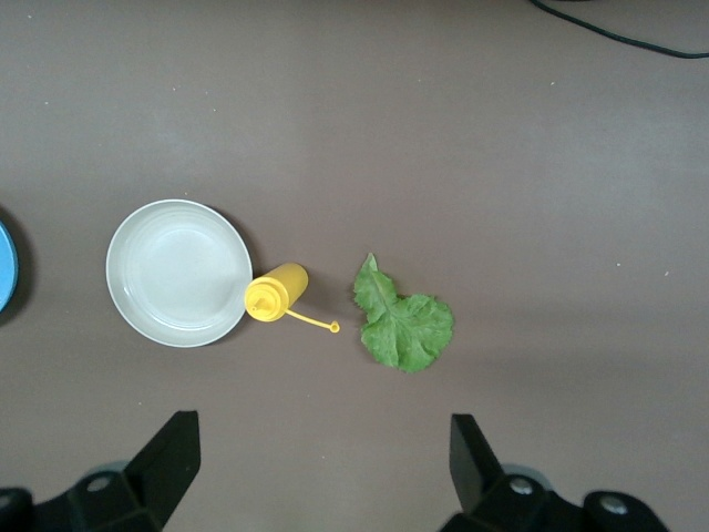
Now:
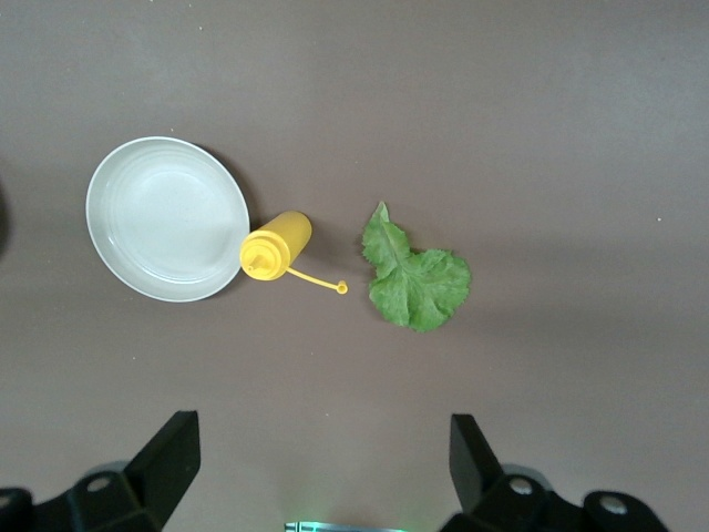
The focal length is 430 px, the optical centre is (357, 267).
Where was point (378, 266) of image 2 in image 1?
[368, 311]
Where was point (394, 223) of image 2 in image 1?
[382, 272]
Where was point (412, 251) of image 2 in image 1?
[399, 296]
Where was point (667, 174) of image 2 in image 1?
[620, 225]
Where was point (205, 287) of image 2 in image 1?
[210, 333]
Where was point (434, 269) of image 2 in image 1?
[420, 313]
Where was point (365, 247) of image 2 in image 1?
[356, 294]
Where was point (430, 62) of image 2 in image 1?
[409, 135]
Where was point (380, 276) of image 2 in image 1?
[371, 320]
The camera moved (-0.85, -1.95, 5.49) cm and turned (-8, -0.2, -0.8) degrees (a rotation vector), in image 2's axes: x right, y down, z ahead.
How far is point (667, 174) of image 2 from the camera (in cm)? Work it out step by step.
Same point in image 1: (620, 225)
Lens distortion: small
Corrected for the turn = (620, 225) rotated by (8, 0.2, 0.8) degrees = (629, 167)
Parallax in x = 629 - 667 = -38 px
Pixels from centre = 629 - 357 = 272 px
Depth = (focal length * move right - pixels from centre * move ahead) / parallax = (430 * (-0.85) - 272 * 5.49) / (-38) = (-365.5 - 1493.28) / (-38) = -1858.78 / (-38) = 48.9 cm
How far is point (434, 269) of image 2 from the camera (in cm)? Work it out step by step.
Same point in image 1: (420, 313)
Lens distortion: small
Corrected for the turn = (420, 313) rotated by (8, 0.2, 0.8) degrees = (421, 254)
Parallax in y = 254 - 269 = -15 px
Pixels from centre = 254 - 267 = -13 px
Depth = (focal length * move down - pixels from centre * move ahead) / parallax = (430 * (-1.95) - (-13) * 5.49) / (-15) = (-838.5 - (-71.37)) / (-15) = -767.13 / (-15) = 51.1 cm
